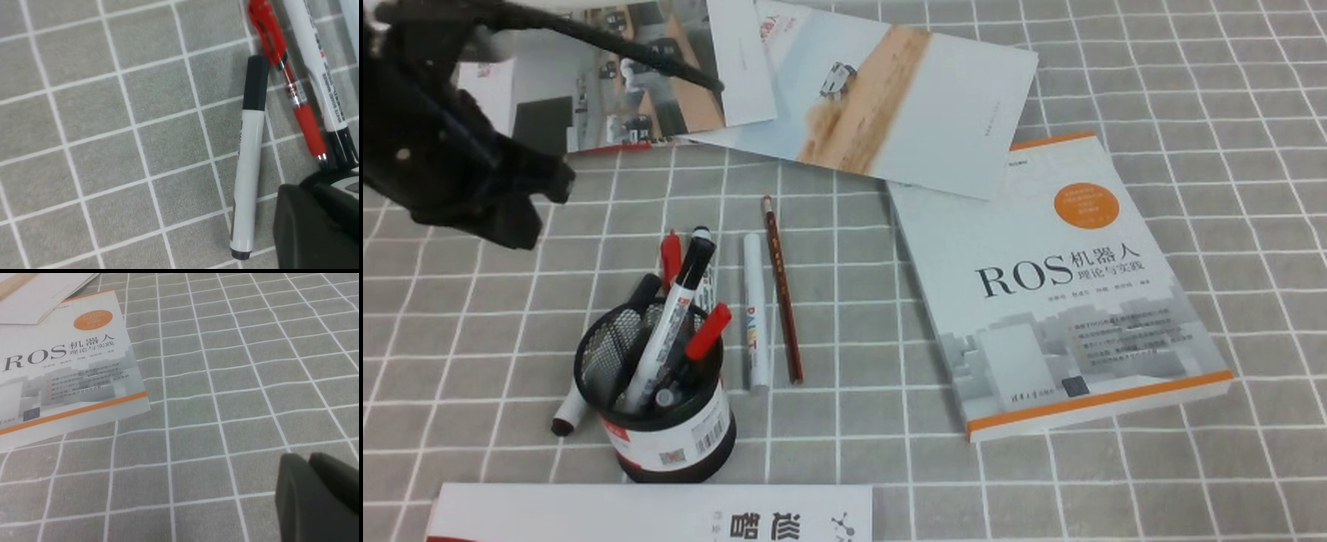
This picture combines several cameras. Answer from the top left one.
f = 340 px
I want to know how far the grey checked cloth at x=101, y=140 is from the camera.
0.238 meters
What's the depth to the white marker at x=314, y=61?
0.241 meters
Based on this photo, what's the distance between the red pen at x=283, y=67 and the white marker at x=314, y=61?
0.021 meters
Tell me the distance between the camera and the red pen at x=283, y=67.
0.244 meters
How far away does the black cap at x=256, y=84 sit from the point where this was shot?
0.236 meters
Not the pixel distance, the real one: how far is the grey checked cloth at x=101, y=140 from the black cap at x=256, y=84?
0.114 meters
